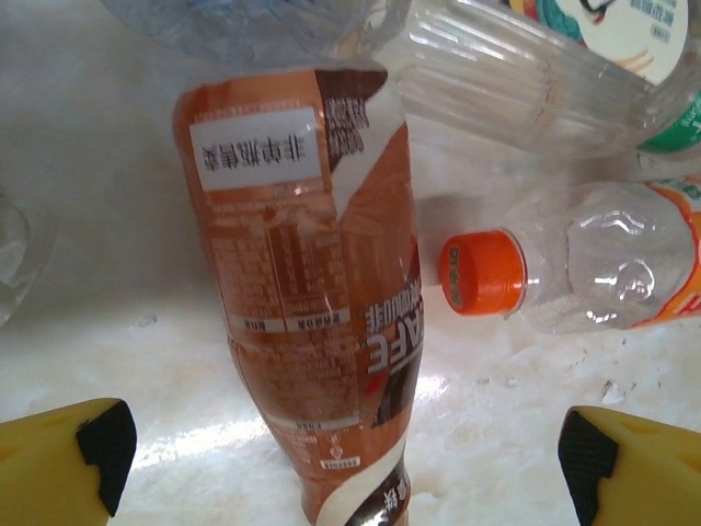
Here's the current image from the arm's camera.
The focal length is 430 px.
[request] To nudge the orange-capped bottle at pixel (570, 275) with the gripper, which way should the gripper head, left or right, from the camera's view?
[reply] right
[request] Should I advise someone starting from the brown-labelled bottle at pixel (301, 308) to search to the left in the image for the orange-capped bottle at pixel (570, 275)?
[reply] no
